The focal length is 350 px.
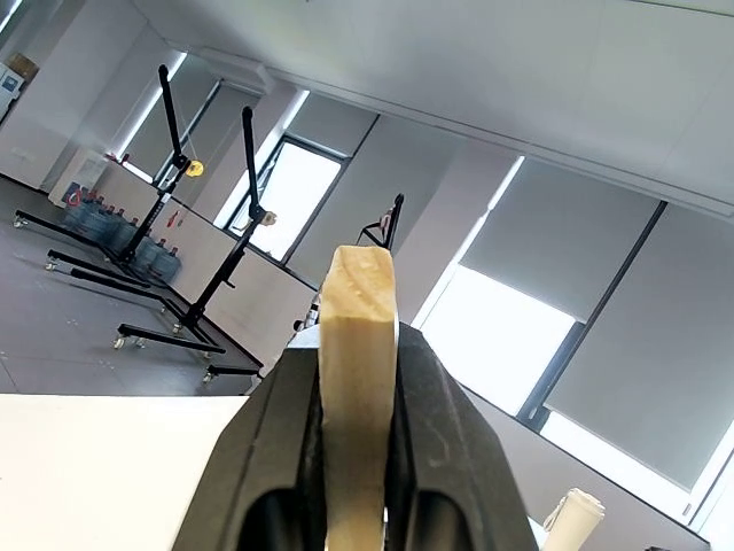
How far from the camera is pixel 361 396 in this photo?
62 mm

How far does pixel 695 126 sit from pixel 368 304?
85.02 inches

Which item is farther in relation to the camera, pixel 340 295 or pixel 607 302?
pixel 607 302

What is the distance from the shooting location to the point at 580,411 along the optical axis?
206.3cm

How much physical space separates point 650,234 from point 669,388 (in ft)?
2.986

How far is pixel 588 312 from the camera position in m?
2.151

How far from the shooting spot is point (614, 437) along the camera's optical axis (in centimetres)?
197.3

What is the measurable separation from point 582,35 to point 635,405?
1.882 m

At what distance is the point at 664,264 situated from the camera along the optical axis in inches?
81.03

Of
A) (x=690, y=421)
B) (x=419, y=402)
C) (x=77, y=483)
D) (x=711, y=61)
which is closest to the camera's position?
(x=419, y=402)

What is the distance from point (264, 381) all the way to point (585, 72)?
2.103m

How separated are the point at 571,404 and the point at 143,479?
7.505 ft

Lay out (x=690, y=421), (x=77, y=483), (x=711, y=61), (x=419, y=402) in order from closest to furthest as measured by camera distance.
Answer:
(x=419, y=402) → (x=77, y=483) → (x=711, y=61) → (x=690, y=421)

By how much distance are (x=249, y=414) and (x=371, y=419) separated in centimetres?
2.2

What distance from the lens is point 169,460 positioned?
17.52 inches

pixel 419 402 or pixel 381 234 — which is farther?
pixel 381 234

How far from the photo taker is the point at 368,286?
0.220 ft

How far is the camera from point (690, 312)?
1960 millimetres

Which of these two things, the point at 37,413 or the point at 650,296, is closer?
the point at 37,413

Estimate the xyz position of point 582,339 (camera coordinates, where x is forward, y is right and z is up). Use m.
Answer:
(2.136, 1.320, -0.237)

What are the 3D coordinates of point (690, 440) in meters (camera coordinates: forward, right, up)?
(1.841, 1.732, -0.744)

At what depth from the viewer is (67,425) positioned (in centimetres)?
40.2

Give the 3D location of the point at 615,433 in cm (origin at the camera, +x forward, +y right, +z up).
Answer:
(197.9, 141.3, -75.3)
